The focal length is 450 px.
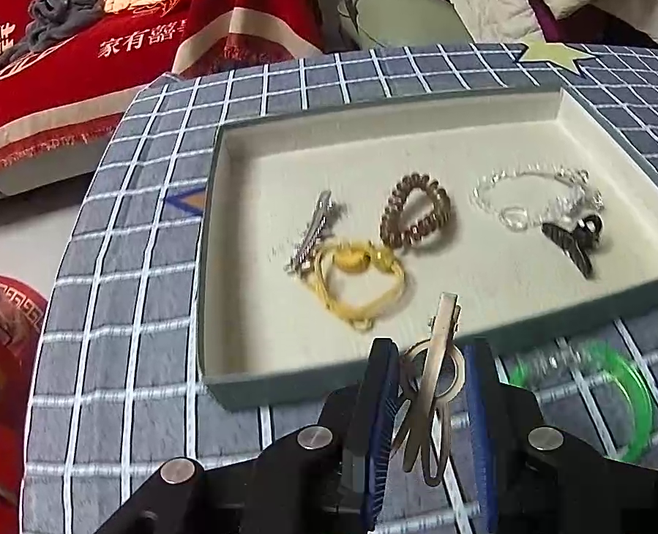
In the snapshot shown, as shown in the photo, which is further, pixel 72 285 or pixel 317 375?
pixel 72 285

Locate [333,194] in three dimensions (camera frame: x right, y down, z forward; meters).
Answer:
(0.002, -0.049, 0.307)

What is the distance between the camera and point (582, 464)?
64mm

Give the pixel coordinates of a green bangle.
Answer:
[604, 395]

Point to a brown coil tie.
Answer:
[415,212]

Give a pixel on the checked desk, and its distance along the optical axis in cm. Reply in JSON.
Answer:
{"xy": [135, 322], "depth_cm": 25.8}

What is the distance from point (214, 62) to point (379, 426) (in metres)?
0.942

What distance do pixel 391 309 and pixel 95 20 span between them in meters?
1.290

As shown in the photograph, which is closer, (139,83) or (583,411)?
(583,411)

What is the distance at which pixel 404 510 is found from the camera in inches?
6.85

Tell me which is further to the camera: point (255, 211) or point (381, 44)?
point (381, 44)

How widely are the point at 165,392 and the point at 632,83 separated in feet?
1.753

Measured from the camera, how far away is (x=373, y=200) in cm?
29.9

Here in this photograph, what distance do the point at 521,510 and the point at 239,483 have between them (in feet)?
0.168

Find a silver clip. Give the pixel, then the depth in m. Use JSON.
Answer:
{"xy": [315, 230], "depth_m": 0.274}

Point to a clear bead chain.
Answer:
(531,194)

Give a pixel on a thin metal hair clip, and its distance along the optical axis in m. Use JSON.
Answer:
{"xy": [432, 395], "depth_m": 0.120}

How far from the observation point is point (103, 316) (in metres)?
0.263

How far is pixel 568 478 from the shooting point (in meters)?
0.062

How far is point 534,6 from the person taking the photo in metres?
0.600

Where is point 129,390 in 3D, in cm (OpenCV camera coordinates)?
(-11.3, 6.8, 22.8)

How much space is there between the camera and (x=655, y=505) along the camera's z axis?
0.176 ft

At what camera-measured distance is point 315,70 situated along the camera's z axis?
442 millimetres
